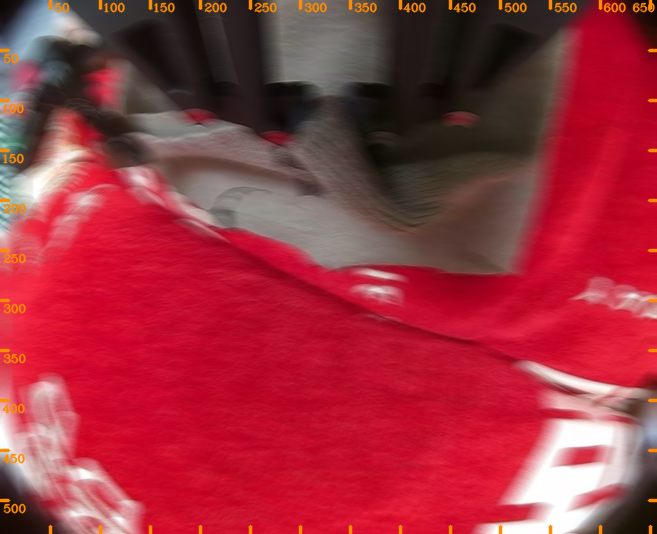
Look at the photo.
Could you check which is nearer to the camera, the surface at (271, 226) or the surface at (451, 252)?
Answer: the surface at (451, 252)
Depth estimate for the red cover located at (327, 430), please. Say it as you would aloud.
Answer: thirteen centimetres
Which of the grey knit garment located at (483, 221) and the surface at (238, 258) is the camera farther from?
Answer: the surface at (238, 258)
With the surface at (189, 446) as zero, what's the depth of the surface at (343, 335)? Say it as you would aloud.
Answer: seven centimetres
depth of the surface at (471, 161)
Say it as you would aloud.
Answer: eleven centimetres
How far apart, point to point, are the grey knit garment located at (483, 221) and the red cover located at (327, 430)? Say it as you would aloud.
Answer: sixteen centimetres
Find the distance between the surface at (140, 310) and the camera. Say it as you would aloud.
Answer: eighteen centimetres
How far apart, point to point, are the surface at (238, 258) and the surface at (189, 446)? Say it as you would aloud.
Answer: nineteen centimetres
